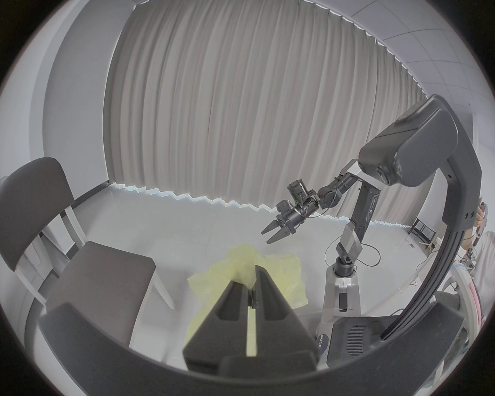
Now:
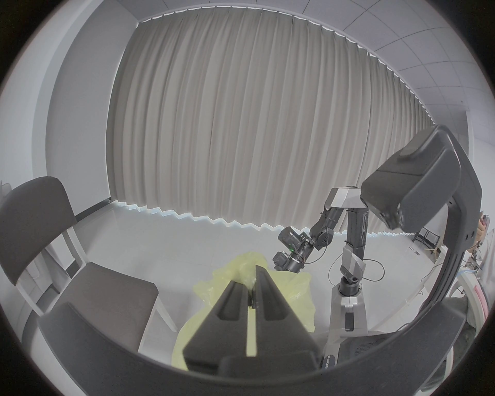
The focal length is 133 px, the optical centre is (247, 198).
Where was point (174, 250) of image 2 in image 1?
[172, 229]
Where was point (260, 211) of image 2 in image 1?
[258, 192]
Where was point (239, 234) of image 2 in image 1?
[237, 214]
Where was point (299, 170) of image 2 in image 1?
[299, 151]
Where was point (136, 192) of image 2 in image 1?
[135, 173]
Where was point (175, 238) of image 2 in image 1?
[174, 217]
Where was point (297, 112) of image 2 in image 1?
[299, 93]
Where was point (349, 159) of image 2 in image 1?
[351, 144]
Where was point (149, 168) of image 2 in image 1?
[147, 148]
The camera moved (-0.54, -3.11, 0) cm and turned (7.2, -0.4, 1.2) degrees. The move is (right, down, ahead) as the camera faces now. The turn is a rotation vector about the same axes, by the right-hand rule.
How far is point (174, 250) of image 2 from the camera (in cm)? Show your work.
In image 1: (172, 229)
Lens distortion: too large to triangulate
Estimated depth ≈ 104.0 cm
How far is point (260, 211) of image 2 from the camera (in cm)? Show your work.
In image 1: (258, 192)
Lens distortion: small
Corrected for the turn = (258, 192) rotated by (-7.2, 0.4, -1.2) degrees = (259, 209)
Shift in y = 209 - 211 = -2 px, too small to triangulate
Estimated depth ≈ 157.4 cm
